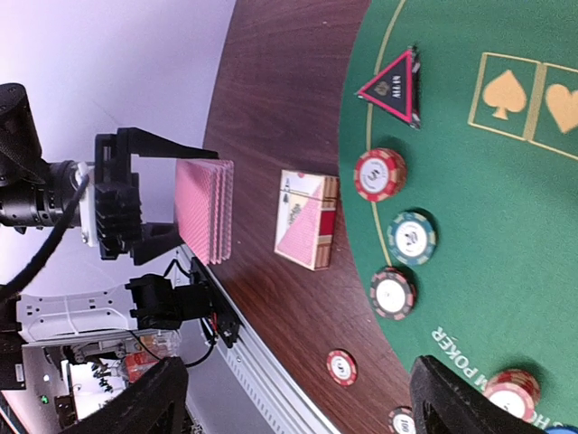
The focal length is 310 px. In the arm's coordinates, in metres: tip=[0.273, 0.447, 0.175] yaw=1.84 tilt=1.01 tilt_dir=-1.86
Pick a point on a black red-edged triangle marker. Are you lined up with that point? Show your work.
Black red-edged triangle marker: at (394, 89)
Going straight down, the gripper lands at: (475, 296)
Error right in the image ≈ -0.050 m
Error up in the image ≈ 0.157 m
Image right, in the arm's axes = (cos(yaw), sin(yaw)) = (cos(1.84), sin(1.84)) = (-0.266, 0.964)
Image up, in the arm's axes = (-sin(yaw), cos(yaw)) = (-0.964, -0.266)
Move = error right × image right + error up × image up = -0.050 × (-0.266, 0.964) + 0.157 × (-0.964, -0.266) = (-0.138, -0.090) m
Goal = tip + move = (0.273, 0.447) + (-0.138, -0.090) = (0.135, 0.357) m
Distance to move = √((-0.138)² + (-0.090)²) = 0.165 m
Lined up (within 0.02 m)? 0.165 ≥ 0.02, so no
